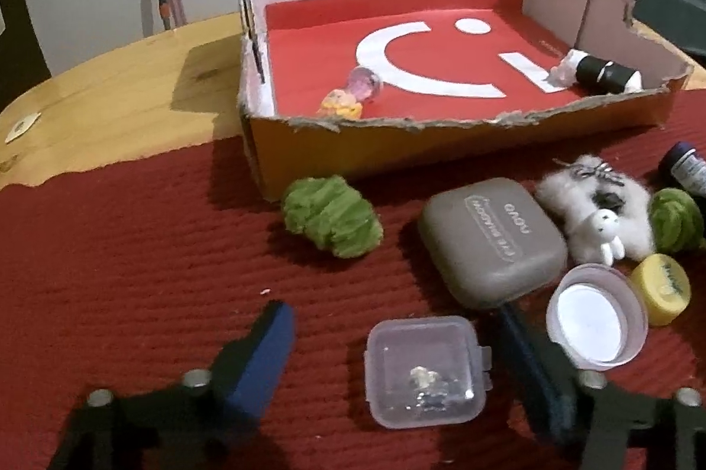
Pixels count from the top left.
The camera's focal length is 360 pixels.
**Question:** Suppose I flip the picture like a mirror. Where does the white plush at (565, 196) land relative to the green pom-pom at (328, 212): left or right?
1: left 2: right
**Answer:** 1: left

**Question:** If a scanner moves across this frame right to left, which of the green pom-pom or the white plush gets scanned earlier?
1: the green pom-pom 2: the white plush
**Answer:** 2: the white plush

**Question:** If you stood in front of the camera looking at it, would the yellow cap at (660, 279) be on your right?
1: no 2: yes
**Answer:** 1: no

**Question:** Using top-left origin pixel coordinates, which of the yellow cap at (660, 279) or the white plush has the maximum vertical coordinate?
1: the white plush 2: the yellow cap
**Answer:** 2: the yellow cap

